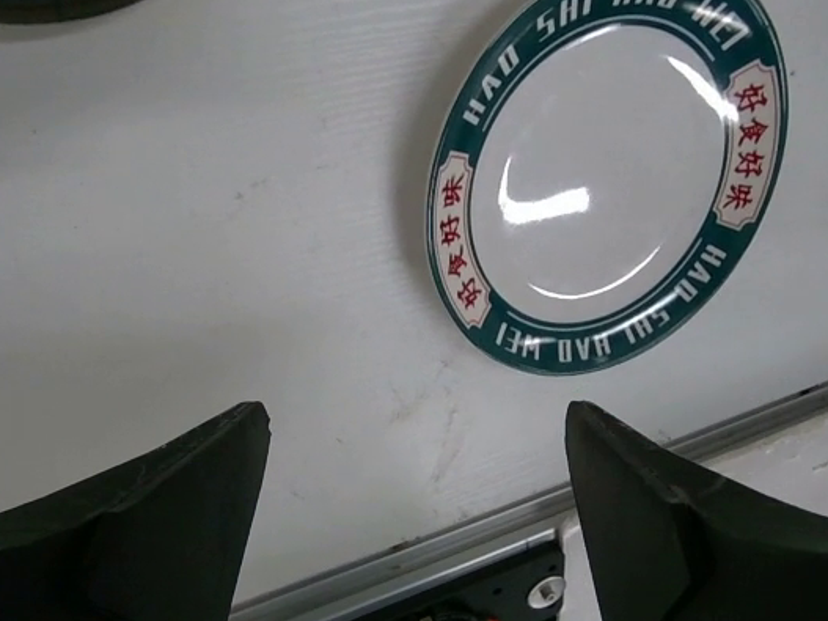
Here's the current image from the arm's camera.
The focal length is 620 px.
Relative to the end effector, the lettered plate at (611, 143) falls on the right.
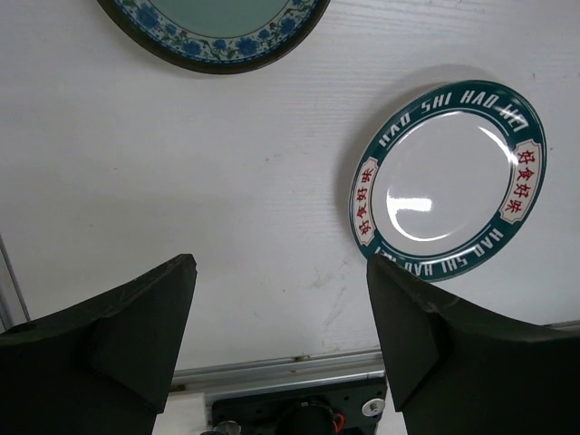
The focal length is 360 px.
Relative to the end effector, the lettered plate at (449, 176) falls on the right.
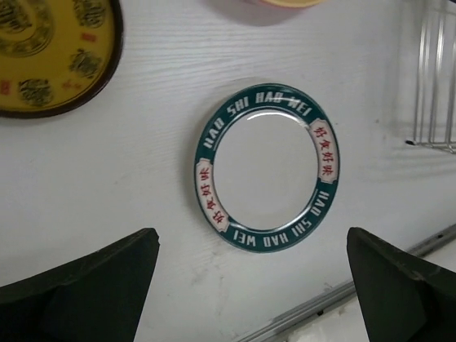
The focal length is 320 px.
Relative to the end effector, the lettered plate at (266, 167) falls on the right.
